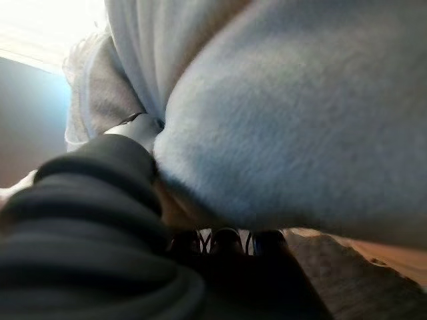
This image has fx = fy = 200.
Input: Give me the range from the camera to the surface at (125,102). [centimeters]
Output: Close to 9.4cm.
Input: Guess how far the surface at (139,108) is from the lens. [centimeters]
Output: 9.5cm or so.
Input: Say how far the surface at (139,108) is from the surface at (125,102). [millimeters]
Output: Around 7mm, point to point.
